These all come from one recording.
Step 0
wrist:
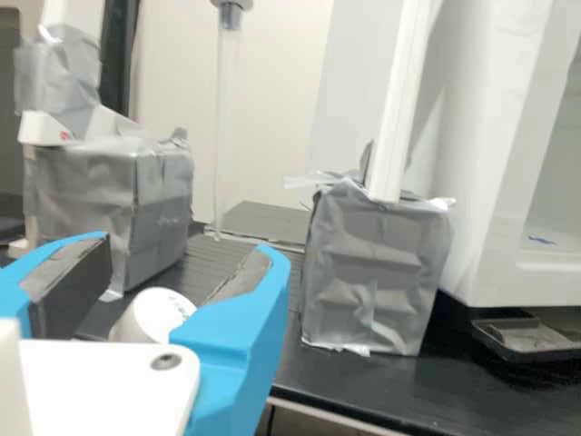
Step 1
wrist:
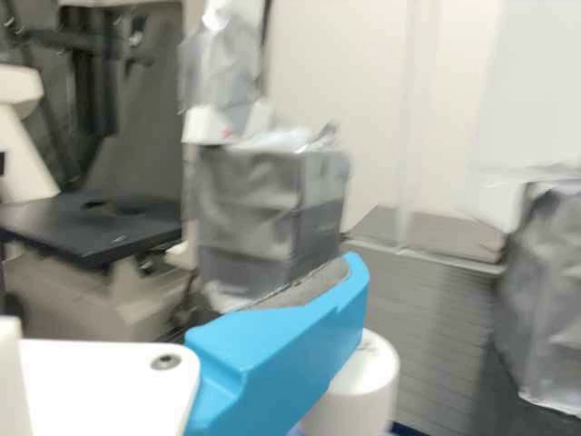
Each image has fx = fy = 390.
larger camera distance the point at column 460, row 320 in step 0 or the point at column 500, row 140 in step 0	the point at column 460, row 320 in step 0
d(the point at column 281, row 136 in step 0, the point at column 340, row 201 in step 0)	83.5 cm
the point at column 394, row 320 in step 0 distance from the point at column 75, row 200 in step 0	26.0 cm
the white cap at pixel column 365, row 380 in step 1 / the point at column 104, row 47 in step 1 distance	34.4 cm
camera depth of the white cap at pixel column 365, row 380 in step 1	16.2 cm
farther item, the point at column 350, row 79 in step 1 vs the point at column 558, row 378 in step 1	the point at column 350, row 79 in step 1
